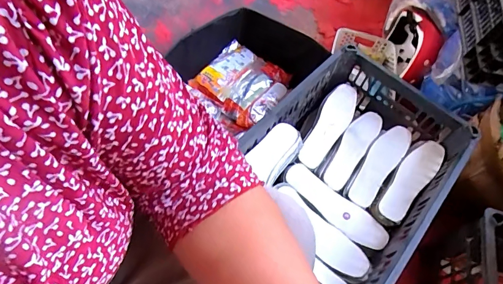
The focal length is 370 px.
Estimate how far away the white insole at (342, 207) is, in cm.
75.0
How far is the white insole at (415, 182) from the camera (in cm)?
77.6
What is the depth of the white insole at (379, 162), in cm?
80.7
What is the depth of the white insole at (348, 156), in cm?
83.4
